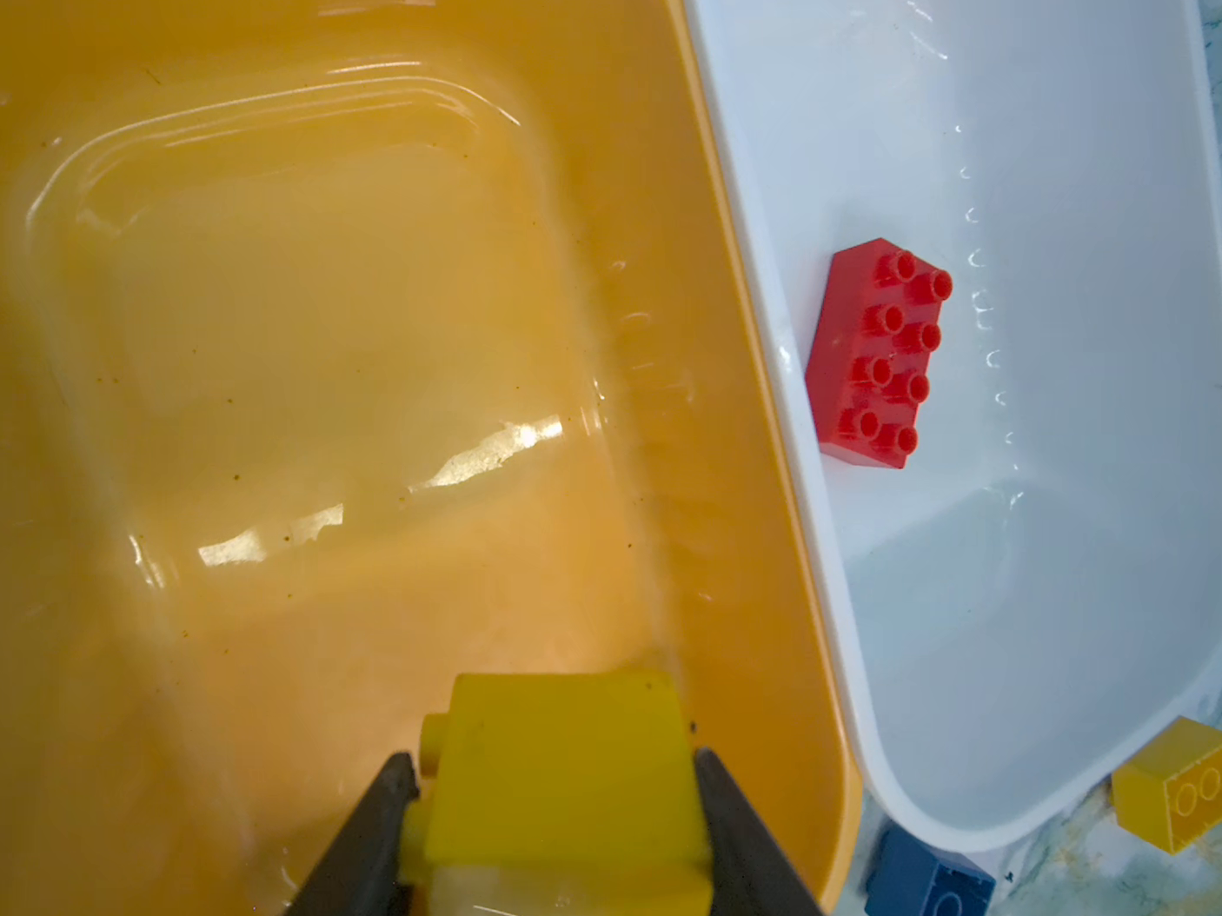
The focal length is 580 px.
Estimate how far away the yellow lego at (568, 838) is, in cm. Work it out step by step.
True span ≈ 3.9 cm
Opposite edges: (404, 838), (707, 838)
Span in pixels = 707 - 404 = 303 px
Depth = focal length × true span / span in pixels = 580 × 3.9 / 303 = 7.5 cm
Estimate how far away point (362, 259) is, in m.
0.161
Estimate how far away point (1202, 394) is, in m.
0.181
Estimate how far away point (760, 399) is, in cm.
12.6
